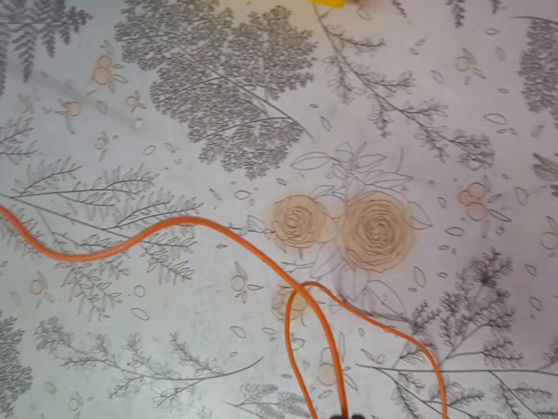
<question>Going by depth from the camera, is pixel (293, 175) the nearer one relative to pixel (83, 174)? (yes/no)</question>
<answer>yes</answer>
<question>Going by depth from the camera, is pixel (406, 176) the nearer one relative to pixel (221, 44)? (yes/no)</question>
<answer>yes</answer>
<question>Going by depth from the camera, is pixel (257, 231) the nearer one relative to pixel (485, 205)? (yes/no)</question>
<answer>no</answer>
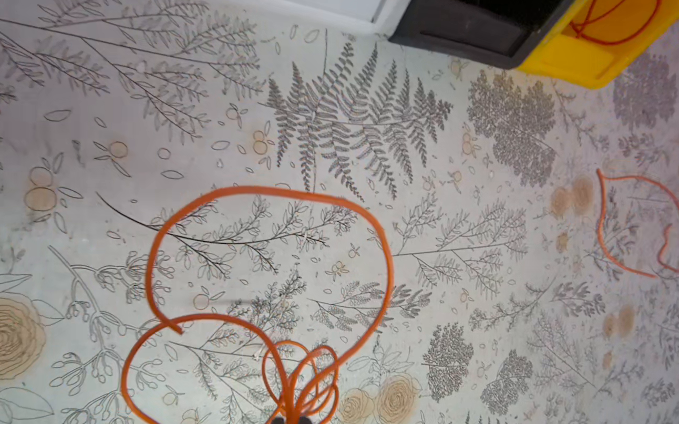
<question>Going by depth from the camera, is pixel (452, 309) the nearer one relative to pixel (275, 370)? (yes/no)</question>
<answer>no</answer>
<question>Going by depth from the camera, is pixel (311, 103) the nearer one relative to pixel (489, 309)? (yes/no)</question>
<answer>yes</answer>
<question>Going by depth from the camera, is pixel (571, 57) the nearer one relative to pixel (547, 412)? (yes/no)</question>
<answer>yes</answer>
